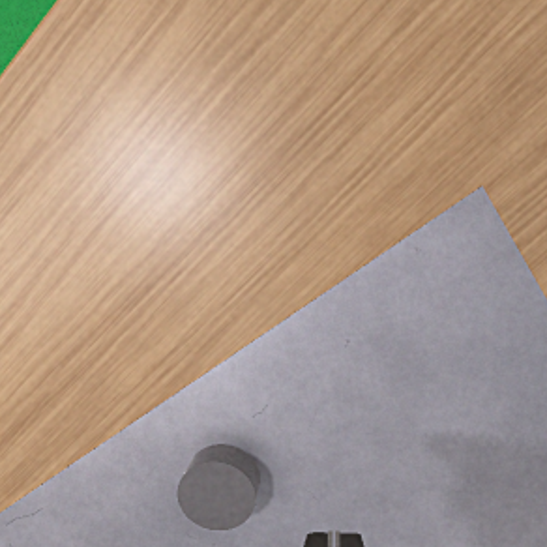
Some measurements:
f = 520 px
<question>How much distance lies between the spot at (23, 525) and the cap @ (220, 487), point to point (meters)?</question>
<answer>0.119</answer>
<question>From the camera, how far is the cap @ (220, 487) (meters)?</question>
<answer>0.235</answer>
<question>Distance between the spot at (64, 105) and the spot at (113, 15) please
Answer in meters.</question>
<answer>0.040</answer>
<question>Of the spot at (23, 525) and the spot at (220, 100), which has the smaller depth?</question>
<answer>spot at (220, 100)</answer>
